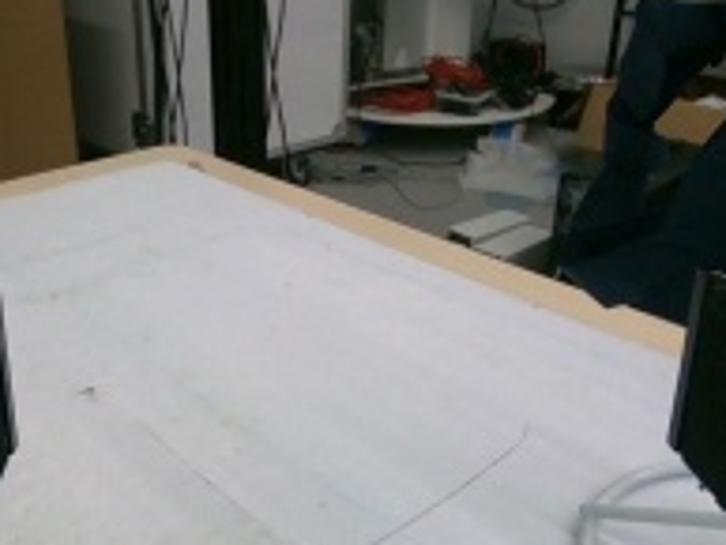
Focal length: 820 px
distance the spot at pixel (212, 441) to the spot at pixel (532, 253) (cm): 156.7
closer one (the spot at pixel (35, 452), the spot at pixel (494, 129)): spot at pixel (35, 452)
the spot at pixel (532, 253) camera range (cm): 186.5
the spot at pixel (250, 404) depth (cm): 39.1
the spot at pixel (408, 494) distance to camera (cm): 34.0
